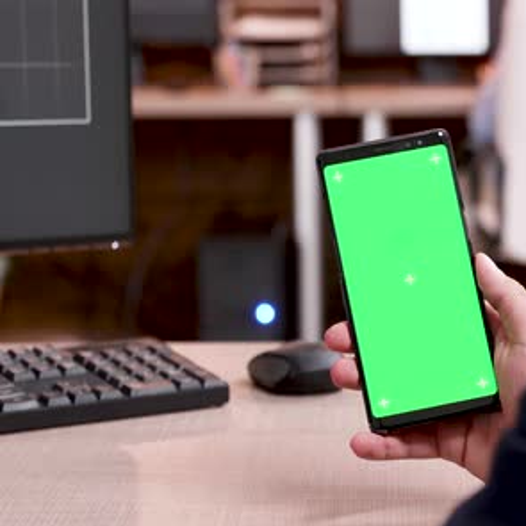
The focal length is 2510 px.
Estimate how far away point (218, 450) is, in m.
1.412
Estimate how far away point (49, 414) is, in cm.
143.1
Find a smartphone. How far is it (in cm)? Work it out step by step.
Pixel: (410, 280)
Endpoints: (382, 141), (435, 419)
Apparent span = √((435 − 382)² + (419 − 141)²) = 283 px
Actual span ≈ 15.5 cm
Distance from the camera = focal length × actual span ÷ apparent span = 2510 × 15.5 ÷ 283 = 137.5 cm
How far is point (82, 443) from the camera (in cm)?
141.5
